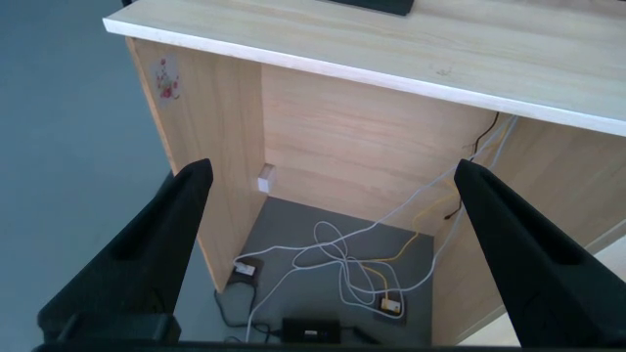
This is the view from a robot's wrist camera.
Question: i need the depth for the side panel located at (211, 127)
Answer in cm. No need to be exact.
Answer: 75 centimetres

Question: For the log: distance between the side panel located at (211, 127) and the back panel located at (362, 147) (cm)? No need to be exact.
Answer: 52 centimetres

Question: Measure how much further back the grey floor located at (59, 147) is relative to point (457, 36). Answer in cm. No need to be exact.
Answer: 105 centimetres

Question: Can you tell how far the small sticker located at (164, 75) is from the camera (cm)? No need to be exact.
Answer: 54 centimetres

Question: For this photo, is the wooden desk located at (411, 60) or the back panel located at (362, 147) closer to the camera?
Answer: the wooden desk

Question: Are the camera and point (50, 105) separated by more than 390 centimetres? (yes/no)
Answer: no

